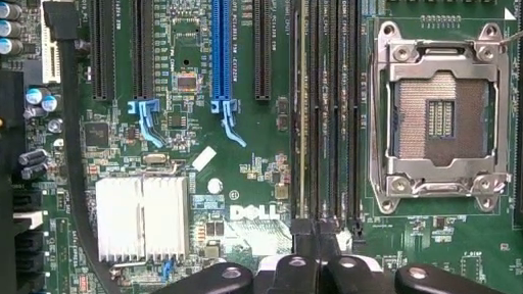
Query: If the aim is to nudge the processor socket at (438,92) so it ends up further from the heatsink at (141,209), should the gripper contact the processor socket at (438,92) on its left or right side from the camera's perspective?
Result: Left
Query: If the processor socket at (438,92) shifted slightly right in the frame, would the horizontal distance between the processor socket at (438,92) and the heatsink at (141,209) shrink?
Result: No
